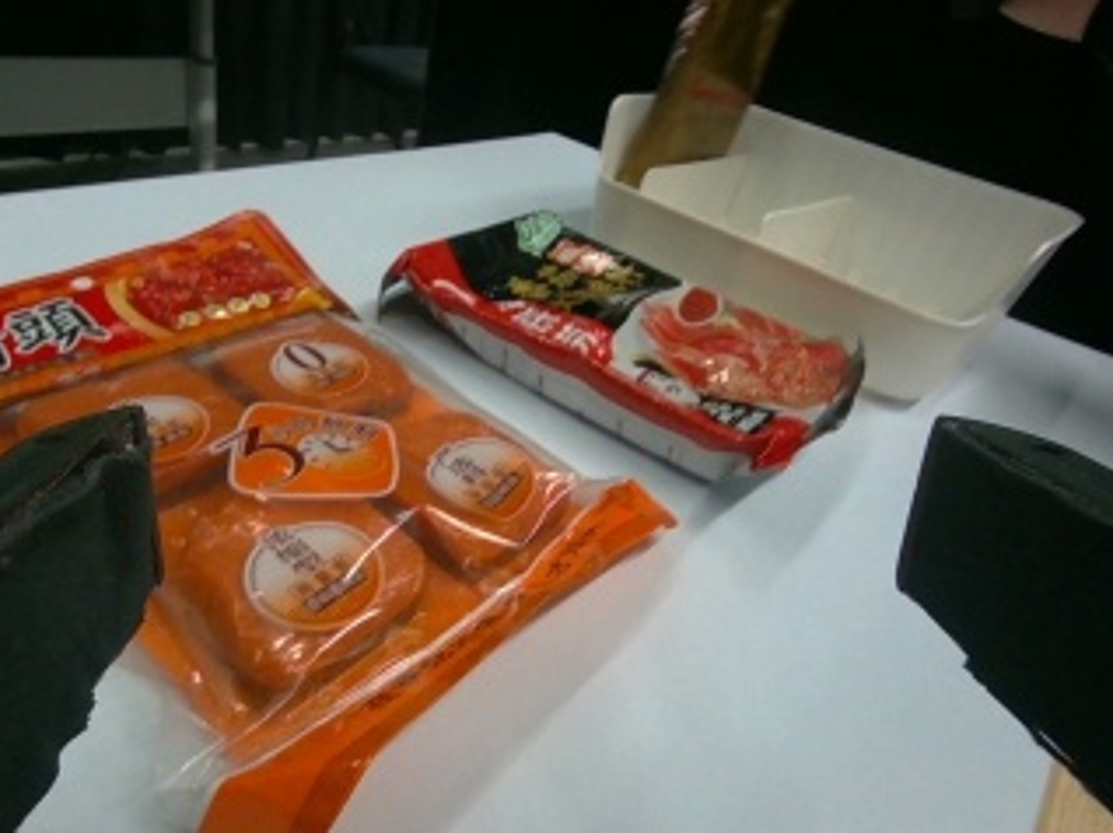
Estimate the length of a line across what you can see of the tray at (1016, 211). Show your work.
Real span ≈ 21.8 cm
Edges: (601, 181), (1007, 313)
Apparent span = sqrt((1007 - 601)^2 + (313 - 181)^2) = 427 px
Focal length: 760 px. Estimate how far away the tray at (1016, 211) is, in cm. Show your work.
Distance from the camera = focal length * real span / apparent span = 760 * 21.8 / 427 = 38.8 cm
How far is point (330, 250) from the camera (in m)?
0.421
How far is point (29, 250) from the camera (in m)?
0.360
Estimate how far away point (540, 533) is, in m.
0.231
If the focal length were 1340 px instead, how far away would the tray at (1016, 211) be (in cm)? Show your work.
Distance from the camera = focal length * real span / apparent span = 1340 * 21.8 / 427 = 68.4 cm
